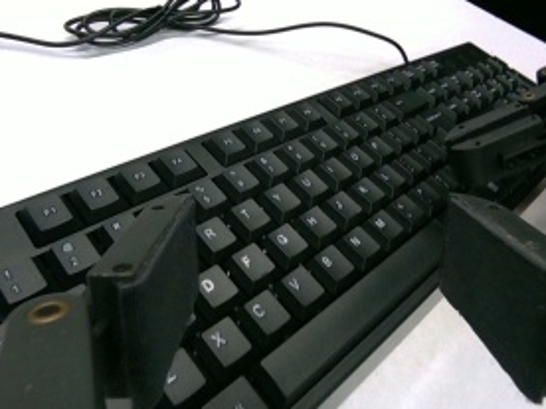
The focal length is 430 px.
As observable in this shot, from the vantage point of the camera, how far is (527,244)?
75mm

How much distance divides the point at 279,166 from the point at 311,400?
0.105m

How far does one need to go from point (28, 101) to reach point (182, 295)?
196 millimetres

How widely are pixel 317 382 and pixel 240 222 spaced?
0.069 meters

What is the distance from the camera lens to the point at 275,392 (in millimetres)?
143

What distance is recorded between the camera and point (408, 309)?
178 mm

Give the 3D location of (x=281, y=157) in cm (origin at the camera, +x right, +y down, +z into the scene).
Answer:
(0.5, -2.4, 21.8)

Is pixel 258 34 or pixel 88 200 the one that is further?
pixel 258 34

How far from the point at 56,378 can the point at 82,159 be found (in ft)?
0.587

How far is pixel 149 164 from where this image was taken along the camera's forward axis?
0.196m

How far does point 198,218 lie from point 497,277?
0.126 m

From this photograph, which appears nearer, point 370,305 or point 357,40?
point 370,305

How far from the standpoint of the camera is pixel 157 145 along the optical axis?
232mm

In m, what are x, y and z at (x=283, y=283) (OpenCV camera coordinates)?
(0.004, 0.031, 0.167)

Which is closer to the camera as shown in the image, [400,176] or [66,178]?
[66,178]

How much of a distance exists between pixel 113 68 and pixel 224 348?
0.201 m

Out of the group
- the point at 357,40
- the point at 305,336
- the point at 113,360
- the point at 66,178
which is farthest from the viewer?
the point at 357,40

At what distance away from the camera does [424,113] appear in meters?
0.274

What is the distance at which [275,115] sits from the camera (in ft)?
0.769

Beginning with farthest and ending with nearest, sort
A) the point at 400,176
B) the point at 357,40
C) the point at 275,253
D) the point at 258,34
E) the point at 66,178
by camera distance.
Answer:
the point at 357,40, the point at 258,34, the point at 400,176, the point at 66,178, the point at 275,253

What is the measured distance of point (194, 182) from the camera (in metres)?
0.190

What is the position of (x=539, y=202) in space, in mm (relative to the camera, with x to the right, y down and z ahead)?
(175, -1, 274)

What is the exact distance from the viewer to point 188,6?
1.054 feet
